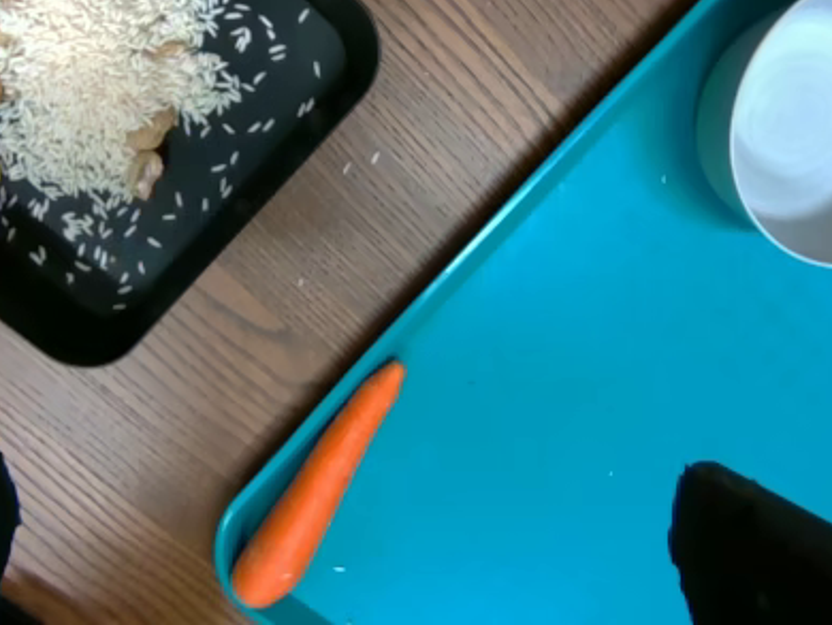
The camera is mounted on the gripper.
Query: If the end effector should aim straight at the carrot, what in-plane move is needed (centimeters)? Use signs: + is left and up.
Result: [2.8, -19.4]
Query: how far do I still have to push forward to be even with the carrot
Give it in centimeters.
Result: 15.6
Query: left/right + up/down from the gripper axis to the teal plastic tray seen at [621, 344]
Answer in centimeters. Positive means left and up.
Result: [-13.6, -12.3]
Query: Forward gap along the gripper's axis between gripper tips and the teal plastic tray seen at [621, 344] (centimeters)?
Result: 21.2
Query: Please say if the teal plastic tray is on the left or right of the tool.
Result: right
